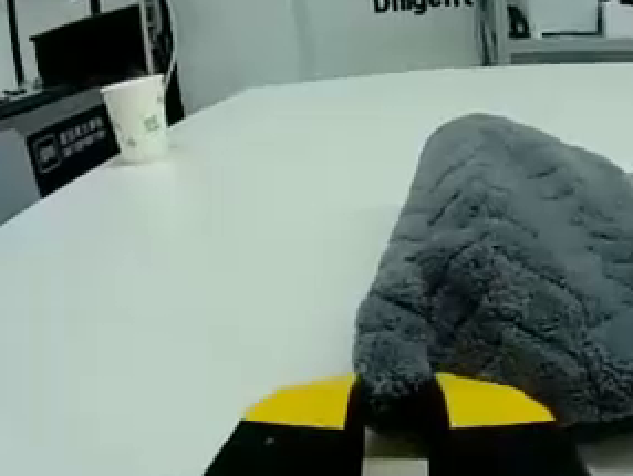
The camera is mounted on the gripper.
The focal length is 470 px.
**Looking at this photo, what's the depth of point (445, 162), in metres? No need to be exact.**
0.18

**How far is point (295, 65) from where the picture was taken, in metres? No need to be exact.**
2.35

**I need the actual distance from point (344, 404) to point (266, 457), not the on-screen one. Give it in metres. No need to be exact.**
0.02

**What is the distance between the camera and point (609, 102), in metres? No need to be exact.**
0.44

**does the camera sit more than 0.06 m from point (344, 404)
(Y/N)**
Y

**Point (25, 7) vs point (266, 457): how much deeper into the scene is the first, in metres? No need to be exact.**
2.96

